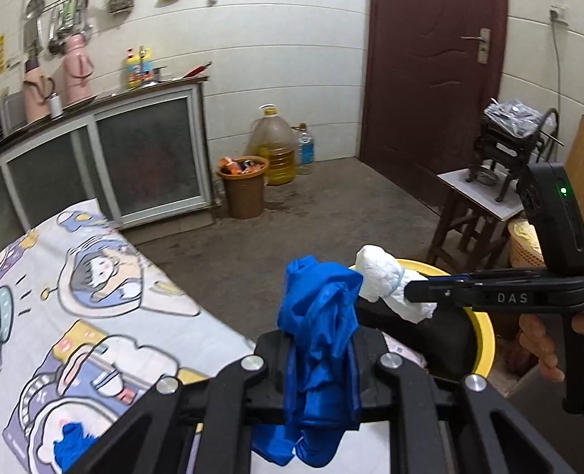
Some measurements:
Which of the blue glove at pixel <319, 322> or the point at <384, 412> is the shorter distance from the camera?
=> The point at <384, 412>
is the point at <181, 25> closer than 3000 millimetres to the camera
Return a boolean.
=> True
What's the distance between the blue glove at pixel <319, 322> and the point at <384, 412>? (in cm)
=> About 3.7 centimetres
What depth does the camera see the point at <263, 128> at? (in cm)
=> About 162.3 centimetres
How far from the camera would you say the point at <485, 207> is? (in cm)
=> About 72.2 centimetres
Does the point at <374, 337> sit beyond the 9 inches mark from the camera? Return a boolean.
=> False
